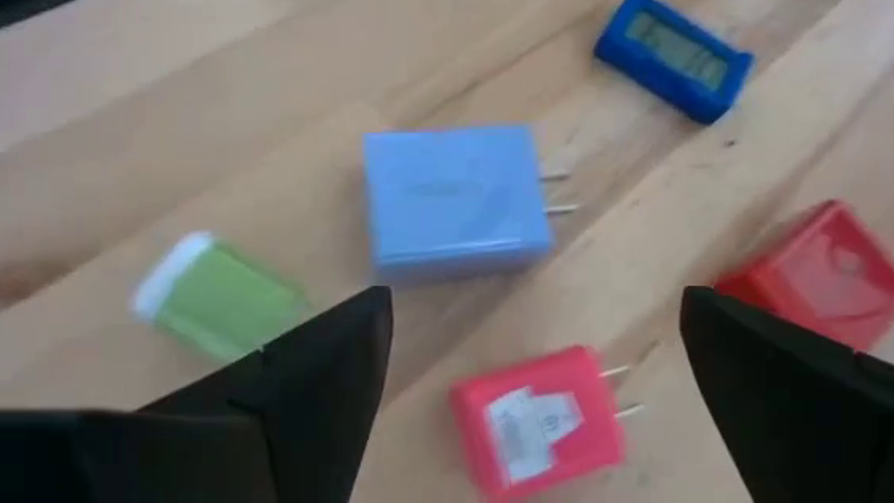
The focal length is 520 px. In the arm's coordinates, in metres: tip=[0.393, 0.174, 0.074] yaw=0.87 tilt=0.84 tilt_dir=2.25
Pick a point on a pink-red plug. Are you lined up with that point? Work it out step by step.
Pink-red plug: pixel (541, 417)
Spot straight below the gripper: (477, 364)
Gap right in the image ≈ 0.010 m
Gap up in the image ≈ -0.020 m
Image right, in the arm's axes = (cos(yaw), sin(yaw)) = (cos(0.87), sin(0.87)) = (0.645, 0.764)
Image up, in the arm's axes = (-sin(yaw), cos(yaw)) = (-0.764, 0.645)
Move = gap right × image right + gap up × image up = 0.010 × (0.645, 0.764) + (-0.020) × (-0.764, 0.645) = (0.022, -0.005) m
Goal = tip + move = (0.393, 0.174) + (0.022, -0.005) = (0.415, 0.169) m
Distance to move = √(0.022² + (-0.005)²) = 0.023 m
Lined up (within 0.02 m)? 0.023 ≥ 0.02, so no
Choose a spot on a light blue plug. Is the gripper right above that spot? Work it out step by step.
Light blue plug: pixel (450, 195)
Spot straight below the gripper: (477, 364)
Gap right in the image ≈ -0.014 m
Gap up in the image ≈ 0.043 m
Image right, in the arm's axes = (cos(yaw), sin(yaw)) = (cos(0.87), sin(0.87)) = (0.645, 0.764)
Image up, in the arm's axes = (-sin(yaw), cos(yaw)) = (-0.764, 0.645)
Move = gap right × image right + gap up × image up = -0.014 × (0.645, 0.764) + 0.043 × (-0.764, 0.645) = (-0.042, 0.017) m
Goal = tip + move = (0.393, 0.174) + (-0.042, 0.017) = (0.351, 0.191) m
Distance to move = √((-0.042)² + 0.017²) = 0.045 m
Lined up (within 0.02 m)? 0.045 ≥ 0.02, so no
